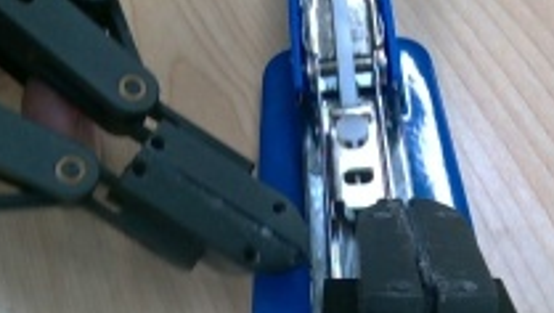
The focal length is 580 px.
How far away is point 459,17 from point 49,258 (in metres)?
0.140

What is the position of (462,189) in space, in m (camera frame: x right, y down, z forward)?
(0.047, 0.008, 0.142)

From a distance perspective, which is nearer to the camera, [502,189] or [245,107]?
[502,189]

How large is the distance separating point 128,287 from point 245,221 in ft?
0.173

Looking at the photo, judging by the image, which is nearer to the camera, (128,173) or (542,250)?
(128,173)

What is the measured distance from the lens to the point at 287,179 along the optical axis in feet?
0.493

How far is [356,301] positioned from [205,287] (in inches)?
3.11

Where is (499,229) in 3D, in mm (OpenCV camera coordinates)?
(59, 19, 144)

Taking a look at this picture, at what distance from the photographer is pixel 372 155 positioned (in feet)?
0.408

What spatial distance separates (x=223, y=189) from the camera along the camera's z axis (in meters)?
0.119

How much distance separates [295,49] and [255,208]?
0.147ft

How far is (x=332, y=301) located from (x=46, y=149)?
6.0 cm

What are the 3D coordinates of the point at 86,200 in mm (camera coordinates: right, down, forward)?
(-35, 9, 114)

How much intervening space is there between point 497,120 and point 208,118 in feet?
0.277

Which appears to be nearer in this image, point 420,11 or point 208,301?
point 208,301

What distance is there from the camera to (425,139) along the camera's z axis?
0.146 meters

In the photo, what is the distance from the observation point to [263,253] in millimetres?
119

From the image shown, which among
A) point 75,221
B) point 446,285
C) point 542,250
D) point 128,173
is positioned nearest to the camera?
point 446,285

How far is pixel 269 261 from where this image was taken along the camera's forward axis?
0.391 ft

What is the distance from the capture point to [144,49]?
19.4 centimetres

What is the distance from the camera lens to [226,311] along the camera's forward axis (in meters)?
0.147

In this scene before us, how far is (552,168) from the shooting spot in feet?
0.493

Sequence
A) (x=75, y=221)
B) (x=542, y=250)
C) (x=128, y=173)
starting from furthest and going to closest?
(x=75, y=221), (x=542, y=250), (x=128, y=173)
